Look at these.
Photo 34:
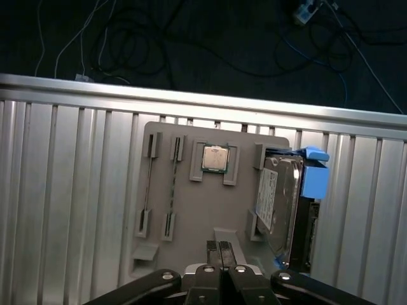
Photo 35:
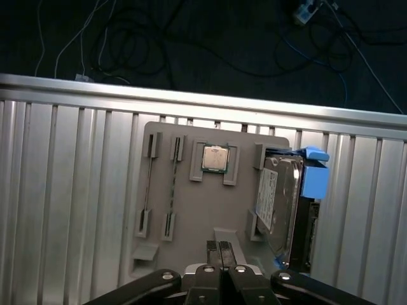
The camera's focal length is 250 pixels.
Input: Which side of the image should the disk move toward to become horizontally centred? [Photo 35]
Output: left
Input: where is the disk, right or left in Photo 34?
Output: right
